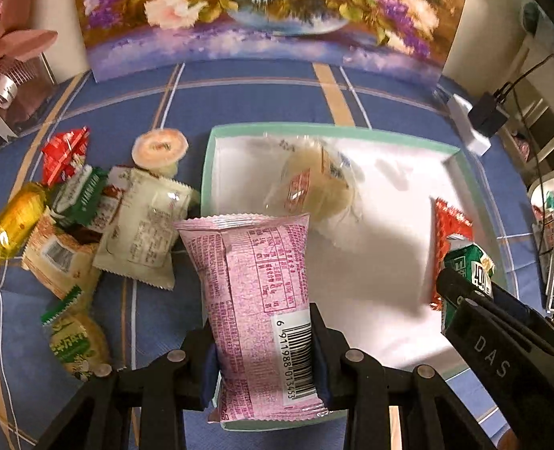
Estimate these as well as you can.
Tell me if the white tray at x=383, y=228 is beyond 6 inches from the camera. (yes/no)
yes
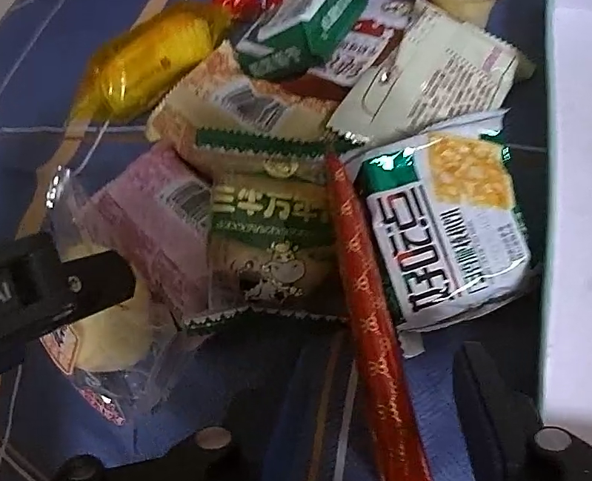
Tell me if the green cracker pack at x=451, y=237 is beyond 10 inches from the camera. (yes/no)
no
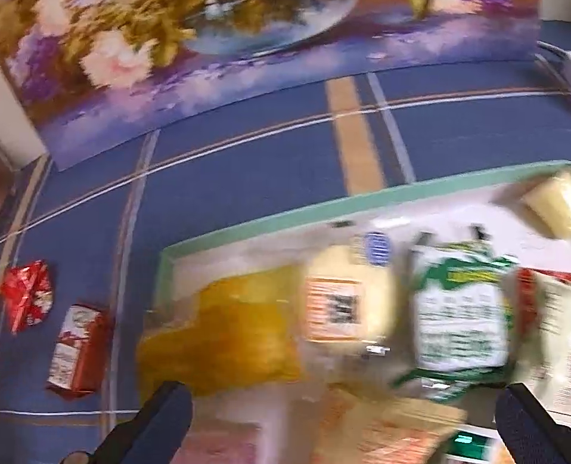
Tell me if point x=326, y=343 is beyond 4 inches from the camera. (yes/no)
yes
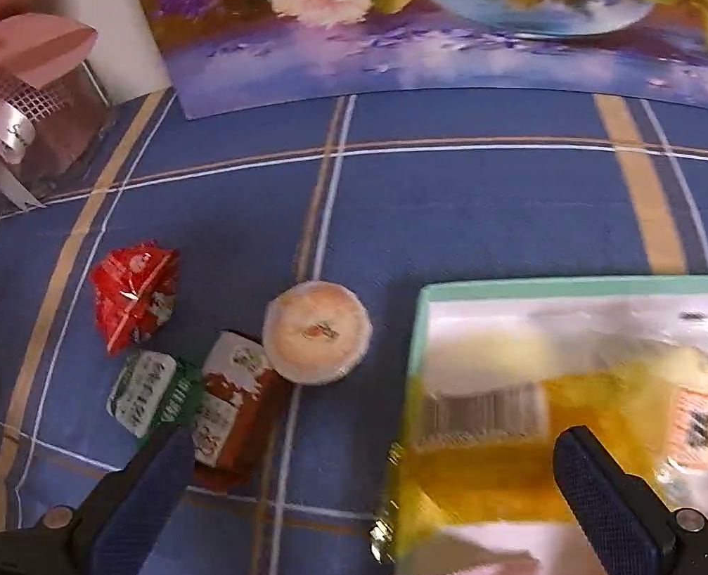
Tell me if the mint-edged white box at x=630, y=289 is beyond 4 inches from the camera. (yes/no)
yes
